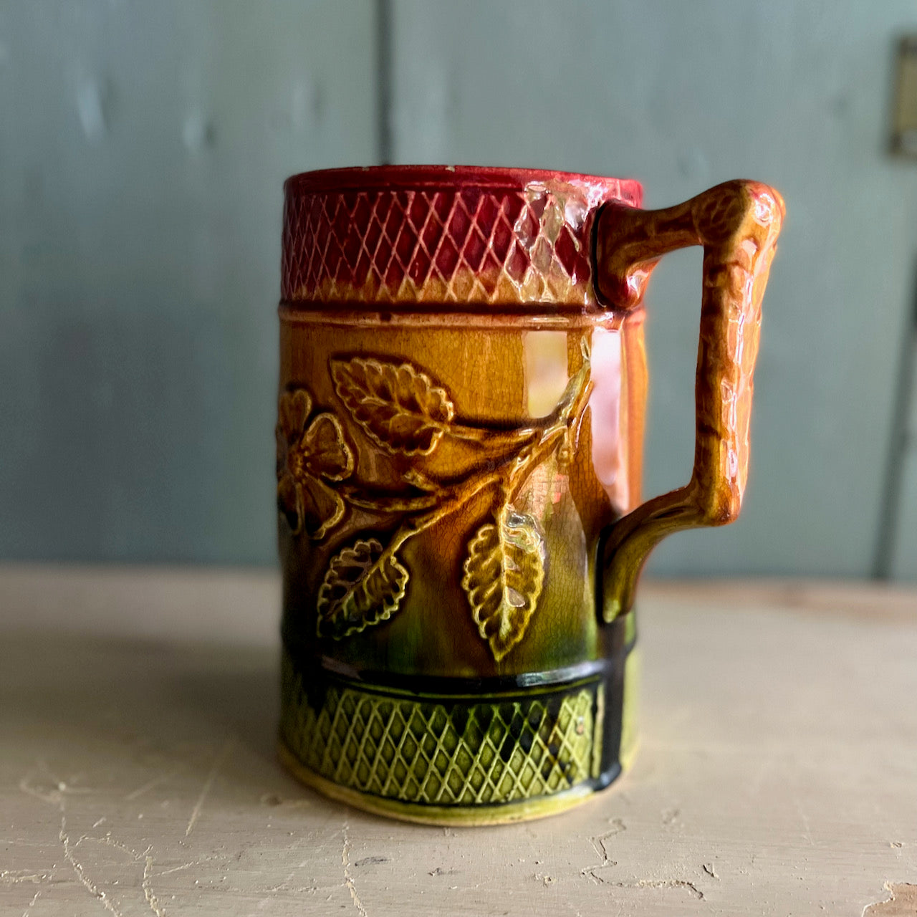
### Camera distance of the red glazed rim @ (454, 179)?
31.4 cm

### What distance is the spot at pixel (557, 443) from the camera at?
32.9 cm

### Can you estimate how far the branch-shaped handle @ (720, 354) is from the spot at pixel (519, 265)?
5.0 cm

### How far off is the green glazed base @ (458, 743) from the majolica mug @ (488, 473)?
6.6 cm

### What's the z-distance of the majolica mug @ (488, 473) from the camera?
32.5 cm

